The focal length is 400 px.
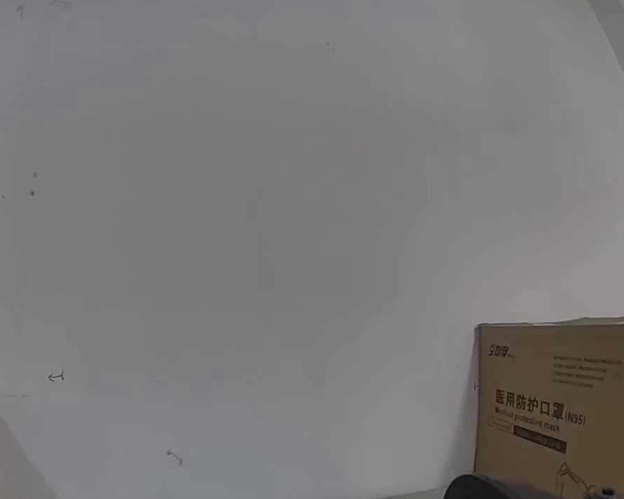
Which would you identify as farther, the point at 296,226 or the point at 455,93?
the point at 455,93

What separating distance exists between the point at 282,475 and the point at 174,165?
0.93 m

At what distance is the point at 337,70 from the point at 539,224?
2.836 ft

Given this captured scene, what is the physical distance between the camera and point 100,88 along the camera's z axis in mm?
1084

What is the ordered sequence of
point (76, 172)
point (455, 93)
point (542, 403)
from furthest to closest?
point (455, 93)
point (76, 172)
point (542, 403)

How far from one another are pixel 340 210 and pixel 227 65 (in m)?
0.58

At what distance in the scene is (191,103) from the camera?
44.68 inches

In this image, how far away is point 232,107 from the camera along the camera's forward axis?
1160 mm

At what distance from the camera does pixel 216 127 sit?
1.14 m

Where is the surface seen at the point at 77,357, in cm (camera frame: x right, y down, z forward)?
(-62.6, 28.8, 91.8)

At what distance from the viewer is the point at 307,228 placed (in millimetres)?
1134

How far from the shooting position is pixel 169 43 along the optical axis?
1163 millimetres

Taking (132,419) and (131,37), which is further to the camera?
(131,37)

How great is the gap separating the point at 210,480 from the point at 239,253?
0.63m

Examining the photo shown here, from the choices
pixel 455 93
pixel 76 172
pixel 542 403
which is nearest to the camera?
pixel 542 403

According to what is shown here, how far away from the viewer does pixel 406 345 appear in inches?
44.71

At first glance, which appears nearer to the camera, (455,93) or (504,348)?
(504,348)

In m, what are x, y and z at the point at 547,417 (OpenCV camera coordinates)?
(0.615, 0.386, 0.856)

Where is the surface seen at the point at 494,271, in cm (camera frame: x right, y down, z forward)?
(60.1, 5.8, 124.4)

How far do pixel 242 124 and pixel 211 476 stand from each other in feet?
3.33

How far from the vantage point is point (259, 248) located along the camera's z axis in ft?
3.58

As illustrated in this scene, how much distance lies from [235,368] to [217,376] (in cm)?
5.2

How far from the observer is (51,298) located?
931mm
